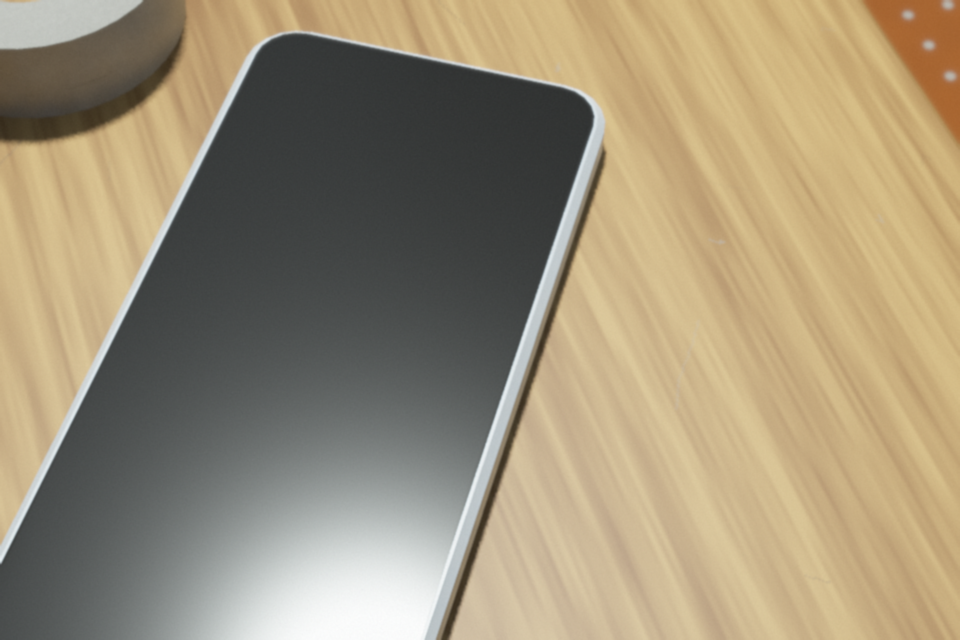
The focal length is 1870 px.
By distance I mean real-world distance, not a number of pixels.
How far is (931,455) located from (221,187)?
13.6 cm

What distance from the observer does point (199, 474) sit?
12.13 inches

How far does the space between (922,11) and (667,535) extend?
57.81 inches

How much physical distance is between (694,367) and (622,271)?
0.03 m

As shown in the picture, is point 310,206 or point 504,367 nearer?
point 504,367

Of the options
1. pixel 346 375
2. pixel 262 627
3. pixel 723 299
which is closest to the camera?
pixel 262 627

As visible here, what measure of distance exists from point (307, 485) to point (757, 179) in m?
0.11

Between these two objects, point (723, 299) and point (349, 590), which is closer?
point (349, 590)

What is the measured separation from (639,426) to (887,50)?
4.20 inches

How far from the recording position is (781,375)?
0.33 m

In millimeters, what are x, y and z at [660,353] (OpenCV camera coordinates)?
(32, 6, 333)

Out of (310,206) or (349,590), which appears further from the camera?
(310,206)

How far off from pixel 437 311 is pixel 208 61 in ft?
0.28

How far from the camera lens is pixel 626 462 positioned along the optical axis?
320mm

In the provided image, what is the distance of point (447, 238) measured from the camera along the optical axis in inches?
13.32

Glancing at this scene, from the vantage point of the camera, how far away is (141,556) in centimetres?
29.9

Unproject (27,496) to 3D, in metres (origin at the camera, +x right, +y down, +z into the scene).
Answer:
(-0.074, 0.029, 0.307)

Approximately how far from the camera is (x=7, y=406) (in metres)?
0.33

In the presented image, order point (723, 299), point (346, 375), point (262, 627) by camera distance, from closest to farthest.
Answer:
point (262, 627) < point (346, 375) < point (723, 299)

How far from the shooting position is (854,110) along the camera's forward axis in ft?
1.21

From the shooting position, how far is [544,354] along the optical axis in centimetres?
33.3

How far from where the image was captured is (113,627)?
29.1cm

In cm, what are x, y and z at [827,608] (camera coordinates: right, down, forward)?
(5.6, 4.7, 30.3)
